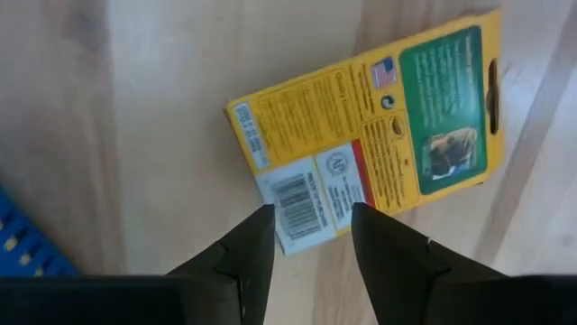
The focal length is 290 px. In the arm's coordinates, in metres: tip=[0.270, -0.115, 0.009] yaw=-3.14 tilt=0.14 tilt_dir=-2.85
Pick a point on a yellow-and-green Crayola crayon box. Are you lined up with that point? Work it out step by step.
Yellow-and-green Crayola crayon box: pixel (375, 132)
Where the gripper would land: (311, 203)
Error right in the image ≈ 0.024 m
Error up in the image ≈ 0.029 m
Image right, in the arm's axes = (cos(yaw), sin(yaw)) = (cos(-3.14), sin(-3.14)) = (-1.000, -0.002)
Image up, in the arm's axes = (-sin(yaw), cos(yaw)) = (0.002, -1.000)
Move = error right * image right + error up * image up = 0.024 * (-1.000, -0.002) + 0.029 * (0.002, -1.000) = (-0.024, -0.029) m
Target = tip + move = (0.270, -0.115) + (-0.024, -0.029) = (0.246, -0.144) m
Distance to move = sqrt((-0.024)^2 + (-0.029)^2) = 0.038 m
Lined up (within 0.02 m)? 0.038 >= 0.02, so no
